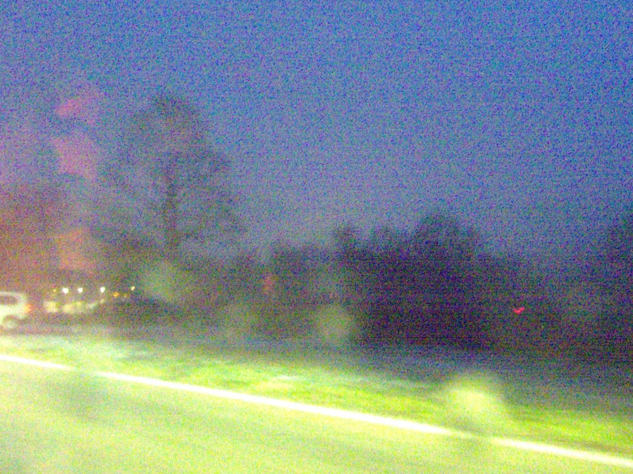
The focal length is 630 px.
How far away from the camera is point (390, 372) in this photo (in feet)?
41.8

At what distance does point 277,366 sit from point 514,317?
13903 millimetres

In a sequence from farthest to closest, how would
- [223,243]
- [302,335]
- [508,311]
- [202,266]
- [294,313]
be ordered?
[223,243]
[202,266]
[294,313]
[302,335]
[508,311]

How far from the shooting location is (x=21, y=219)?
1630 inches

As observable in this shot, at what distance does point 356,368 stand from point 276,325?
17.8 metres

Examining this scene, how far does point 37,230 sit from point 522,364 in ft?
113

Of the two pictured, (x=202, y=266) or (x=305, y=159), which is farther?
(x=202, y=266)

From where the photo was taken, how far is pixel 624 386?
10.8 metres

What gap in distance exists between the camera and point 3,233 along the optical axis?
1625 inches

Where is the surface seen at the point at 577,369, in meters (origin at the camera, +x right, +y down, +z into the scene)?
(6.77, 3.33, 15.63)

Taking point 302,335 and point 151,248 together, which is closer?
point 302,335

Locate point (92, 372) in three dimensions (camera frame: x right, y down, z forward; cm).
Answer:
(-372, 222, 1073)

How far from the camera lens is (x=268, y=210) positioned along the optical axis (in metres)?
2.61

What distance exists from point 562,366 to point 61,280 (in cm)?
3569

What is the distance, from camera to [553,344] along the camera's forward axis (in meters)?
19.5

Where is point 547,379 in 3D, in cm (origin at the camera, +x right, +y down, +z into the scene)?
(470, 282, 1232)

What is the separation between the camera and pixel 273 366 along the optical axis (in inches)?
514

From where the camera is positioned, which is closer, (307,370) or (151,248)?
(307,370)

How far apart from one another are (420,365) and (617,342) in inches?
266

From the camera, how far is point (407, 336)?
2514 centimetres

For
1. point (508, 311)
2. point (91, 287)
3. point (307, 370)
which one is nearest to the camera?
point (307, 370)

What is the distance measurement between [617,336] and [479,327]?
6227 mm

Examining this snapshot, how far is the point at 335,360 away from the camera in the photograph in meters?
16.2
